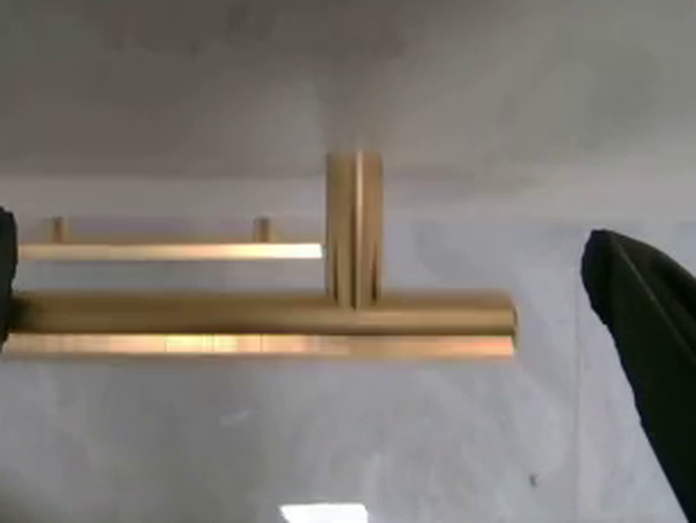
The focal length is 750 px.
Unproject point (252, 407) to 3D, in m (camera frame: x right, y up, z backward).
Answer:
(-0.070, -0.106, -0.537)

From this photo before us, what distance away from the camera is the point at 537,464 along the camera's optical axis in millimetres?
570

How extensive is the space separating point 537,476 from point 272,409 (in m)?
0.202

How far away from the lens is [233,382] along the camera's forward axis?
21.05 inches

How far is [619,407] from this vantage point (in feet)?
1.908

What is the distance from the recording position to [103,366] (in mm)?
520

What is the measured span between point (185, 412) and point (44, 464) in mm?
109

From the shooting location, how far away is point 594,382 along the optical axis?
575 millimetres

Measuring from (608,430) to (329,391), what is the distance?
209mm

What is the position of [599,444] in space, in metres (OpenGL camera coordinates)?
(0.183, -0.135, -0.577)

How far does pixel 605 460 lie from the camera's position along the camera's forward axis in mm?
578

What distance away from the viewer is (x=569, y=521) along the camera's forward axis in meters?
0.574

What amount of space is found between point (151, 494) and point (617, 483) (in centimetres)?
34.3

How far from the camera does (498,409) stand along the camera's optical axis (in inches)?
22.22

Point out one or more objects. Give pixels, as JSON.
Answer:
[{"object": "handle", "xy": [188, 323]}]
